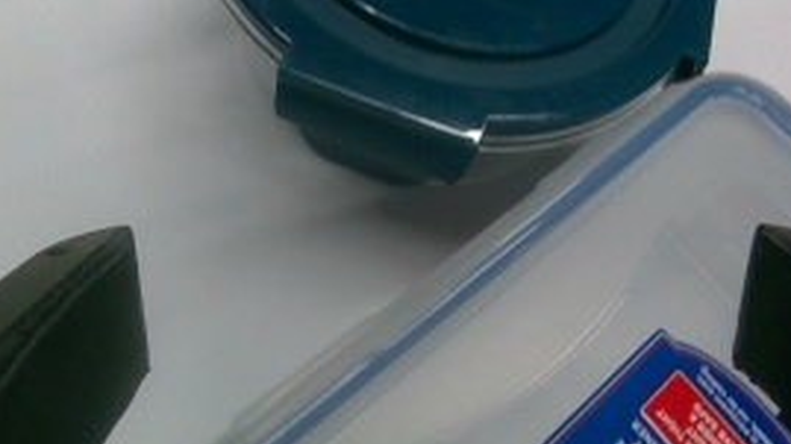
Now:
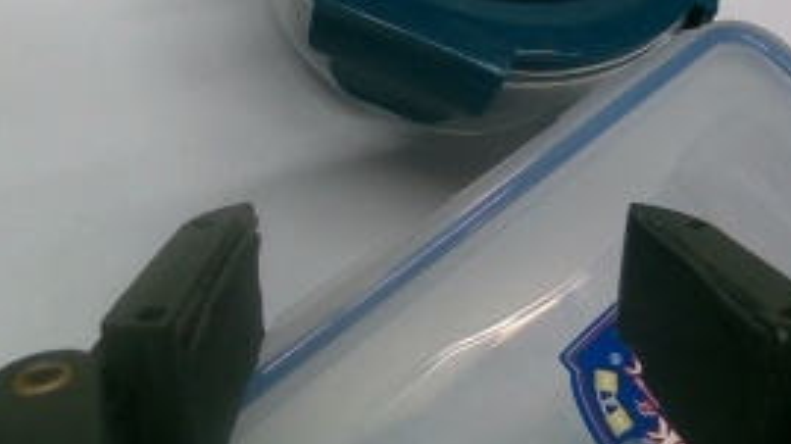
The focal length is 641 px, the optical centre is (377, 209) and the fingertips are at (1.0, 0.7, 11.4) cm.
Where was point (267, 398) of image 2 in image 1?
out of view
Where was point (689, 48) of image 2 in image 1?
[678, 105]
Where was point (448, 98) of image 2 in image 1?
[422, 166]
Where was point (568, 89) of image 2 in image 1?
[553, 150]
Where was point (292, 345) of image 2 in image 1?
out of view
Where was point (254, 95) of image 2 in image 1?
[233, 148]
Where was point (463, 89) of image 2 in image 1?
[436, 159]
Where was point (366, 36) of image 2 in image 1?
[332, 107]
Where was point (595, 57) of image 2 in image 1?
[579, 117]
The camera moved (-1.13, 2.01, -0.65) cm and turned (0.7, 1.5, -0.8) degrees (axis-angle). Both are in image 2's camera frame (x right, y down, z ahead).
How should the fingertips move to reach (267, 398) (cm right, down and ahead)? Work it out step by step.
Match in image 1: out of view, so can't triangulate
Depth by eye ≈ 12.4 cm
Right of the camera = (x - centre x) · depth / focal length = (267 - 377) · 12.4 / 641 = -2.1 cm
Down from the camera = (y - centre y) · depth / focal length = (398 - 209) · 12.4 / 641 = 3.7 cm
Offset = (right, down, depth) - fingertips = (-2.1, 3.7, 12.4) - (1.0, 0.7, 11.4) = (-3.1, 3.0, 1.0) cm
Between the fingers? no
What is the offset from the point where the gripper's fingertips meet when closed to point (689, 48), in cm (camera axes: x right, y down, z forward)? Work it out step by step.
Match in image 1: (678, 105)
Lens distortion: small
With the camera's turn undone = (678, 105) rotated by (-0.7, -1.5, 0.8) degrees = (659, 118)
Shift in y = 118 - 48 = 70 px
Pixels from centre = 118 - 209 = -91 px
Depth = (focal length · move down - pixels from centre · move ahead) / shift = (641 · 2.01 - (-91) · (-0.65)) / 70 = (1288.41 - 59.15) / 70 = 1229.26 / 70 = 17.6 cm
Right of the camera ≈ 8.7 cm
Down from the camera ≈ -4.5 cm
Offset = (right, down, depth) - fingertips = (8.7, -4.5, 17.6) - (1.0, 0.7, 11.4) = (7.7, -5.2, 6.2) cm
Between the fingers? no
